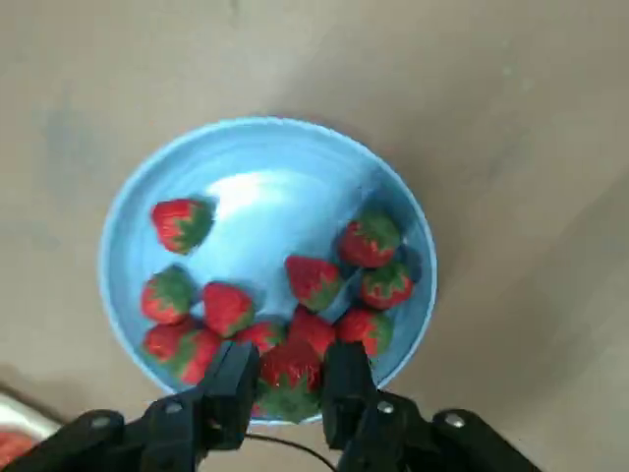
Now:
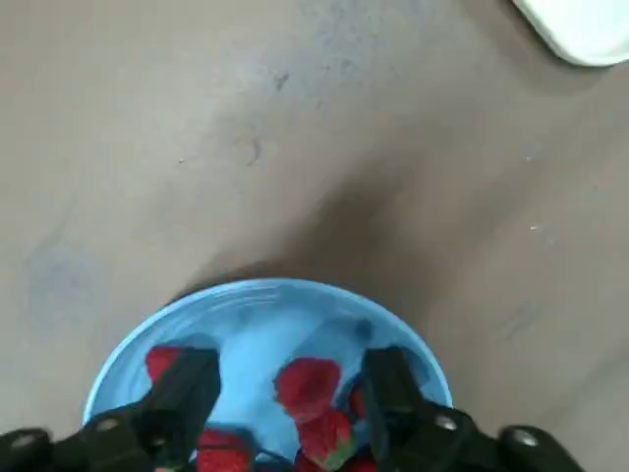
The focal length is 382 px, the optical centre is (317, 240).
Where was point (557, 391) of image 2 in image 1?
[544, 245]
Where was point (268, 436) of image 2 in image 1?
[268, 292]
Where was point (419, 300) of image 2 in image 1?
[399, 152]
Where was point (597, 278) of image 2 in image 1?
[576, 123]
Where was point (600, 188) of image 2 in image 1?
[575, 24]
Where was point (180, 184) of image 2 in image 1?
[168, 46]
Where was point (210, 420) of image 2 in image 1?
[214, 277]
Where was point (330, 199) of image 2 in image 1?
[307, 52]
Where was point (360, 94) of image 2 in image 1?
out of view
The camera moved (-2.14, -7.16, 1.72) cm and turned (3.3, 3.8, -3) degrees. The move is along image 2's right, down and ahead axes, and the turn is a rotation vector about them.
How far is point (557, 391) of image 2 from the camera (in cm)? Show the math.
Match in image 1: (544, 245)
Lens distortion: small
With the camera's turn undone = (544, 245) rotated by (-3.3, -3.8, 3) degrees = (511, 277)
Shift in y = 277 - 391 = -114 px
Pixels from centre = 277 - 240 = 37 px
Depth = (focal length * move down - pixels from centre * move ahead) / shift = (382 * (-7.16) - 37 * 1.72) / (-114) = (-2735.12 - 63.64) / (-114) = -2798.76 / (-114) = 24.6 cm
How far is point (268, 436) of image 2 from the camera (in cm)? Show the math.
Match in image 1: (268, 292)
Lens distortion: small
With the camera's turn undone = (268, 292) rotated by (-3.3, -3.8, 3) degrees = (238, 312)
Shift in y = 312 - 436 = -124 px
Pixels from centre = 312 - 240 = 72 px
Depth = (focal length * move down - pixels from centre * move ahead) / shift = (382 * (-7.16) - 72 * 1.72) / (-124) = (-2735.12 - 123.84) / (-124) = -2858.96 / (-124) = 23.1 cm
